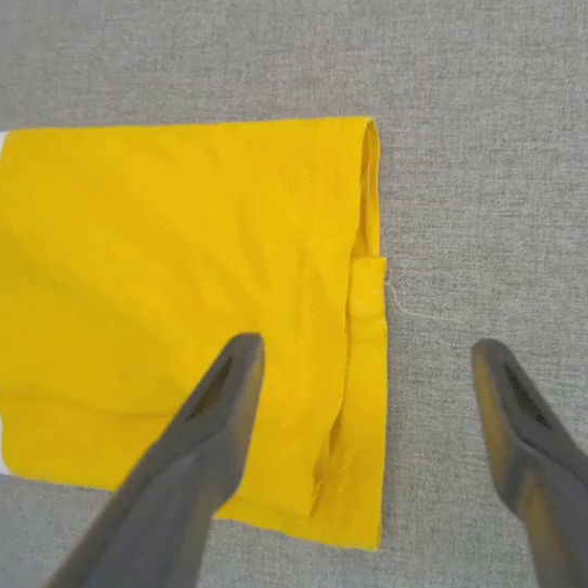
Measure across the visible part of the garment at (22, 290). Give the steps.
True size ≈ 12.7 cm
Opposite edges: (22, 130), (22, 476)
Size in pixels = 476 - 130 = 346 px
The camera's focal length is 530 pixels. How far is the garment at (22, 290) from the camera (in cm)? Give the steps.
Distance from the camera = focal length · true size / size in pixels = 530 · 12.7 / 346 = 19.5 cm
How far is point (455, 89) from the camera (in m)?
0.169
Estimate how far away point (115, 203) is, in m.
0.181
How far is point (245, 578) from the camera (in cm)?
18.5
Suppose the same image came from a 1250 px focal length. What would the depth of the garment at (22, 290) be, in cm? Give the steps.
Distance from the camera = focal length · true size / size in pixels = 1250 · 12.7 / 346 = 45.9 cm
